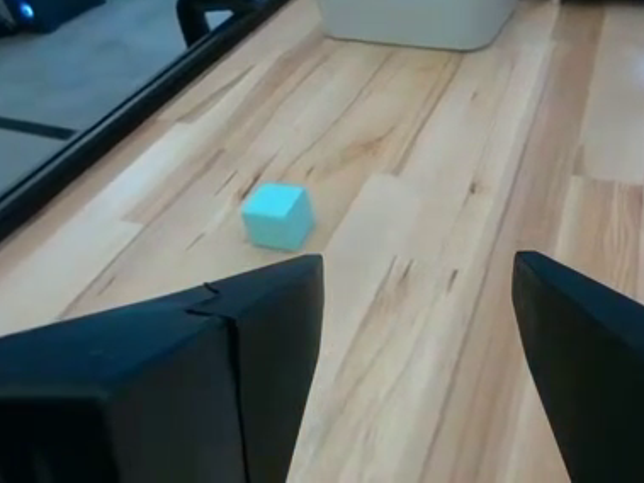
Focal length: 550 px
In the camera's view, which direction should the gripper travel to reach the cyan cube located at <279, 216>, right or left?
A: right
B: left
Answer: B
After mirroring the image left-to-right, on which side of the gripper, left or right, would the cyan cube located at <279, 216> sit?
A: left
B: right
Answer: B
